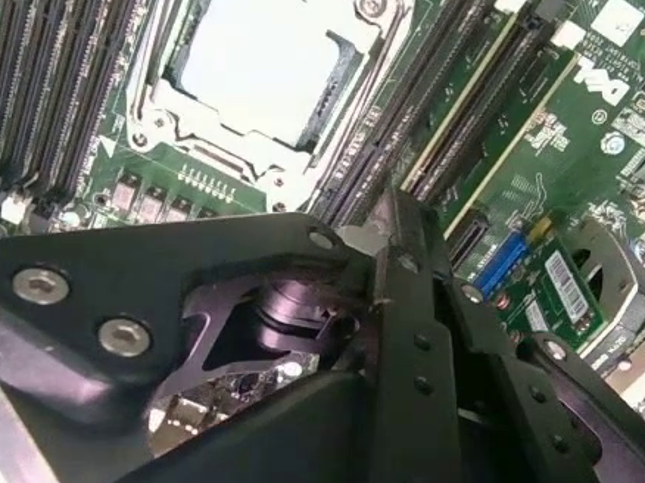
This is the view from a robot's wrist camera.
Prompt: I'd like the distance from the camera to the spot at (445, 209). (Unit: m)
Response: 0.201 m

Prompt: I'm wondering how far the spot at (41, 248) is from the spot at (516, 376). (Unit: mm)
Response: 77 mm

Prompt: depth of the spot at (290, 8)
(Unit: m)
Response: 0.185 m

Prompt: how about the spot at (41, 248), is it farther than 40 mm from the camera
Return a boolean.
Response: True

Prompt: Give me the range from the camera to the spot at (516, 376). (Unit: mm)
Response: 98 mm

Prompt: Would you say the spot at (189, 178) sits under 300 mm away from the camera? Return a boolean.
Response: True

